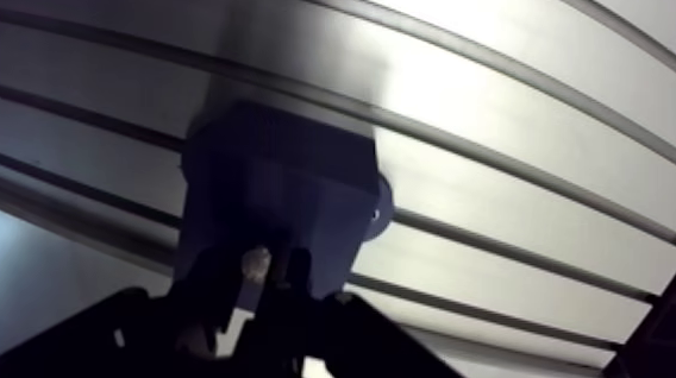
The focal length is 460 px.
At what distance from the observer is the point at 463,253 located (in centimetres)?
26.4

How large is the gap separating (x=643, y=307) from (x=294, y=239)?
274 millimetres

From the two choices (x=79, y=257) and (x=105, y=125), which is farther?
(x=79, y=257)

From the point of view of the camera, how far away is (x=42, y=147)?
0.247 meters

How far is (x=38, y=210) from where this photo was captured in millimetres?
264

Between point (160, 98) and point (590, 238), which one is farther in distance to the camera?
point (590, 238)

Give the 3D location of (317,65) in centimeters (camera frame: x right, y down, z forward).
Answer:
(-1.0, -6.1, 22.2)

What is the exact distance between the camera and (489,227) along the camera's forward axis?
0.837 ft

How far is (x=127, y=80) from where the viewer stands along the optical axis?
0.228 m

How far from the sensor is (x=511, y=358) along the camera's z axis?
29.5 centimetres

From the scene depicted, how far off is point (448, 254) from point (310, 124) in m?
0.114

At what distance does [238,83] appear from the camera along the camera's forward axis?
22.8 centimetres

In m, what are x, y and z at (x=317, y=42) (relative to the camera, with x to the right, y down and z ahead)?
(-0.010, -0.073, 0.217)

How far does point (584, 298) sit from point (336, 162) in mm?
212

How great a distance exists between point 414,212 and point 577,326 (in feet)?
0.512

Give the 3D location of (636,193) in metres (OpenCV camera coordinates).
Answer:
(0.186, 0.001, 0.240)

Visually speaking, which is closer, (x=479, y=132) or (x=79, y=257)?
(x=479, y=132)

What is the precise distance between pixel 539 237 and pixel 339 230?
0.482 feet

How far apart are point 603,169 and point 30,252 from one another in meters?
0.382

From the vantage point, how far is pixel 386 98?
0.747 feet

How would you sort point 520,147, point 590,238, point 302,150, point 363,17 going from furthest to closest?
point 590,238 > point 520,147 > point 363,17 > point 302,150

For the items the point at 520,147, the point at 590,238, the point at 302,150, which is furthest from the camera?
the point at 590,238

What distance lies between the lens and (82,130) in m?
0.242
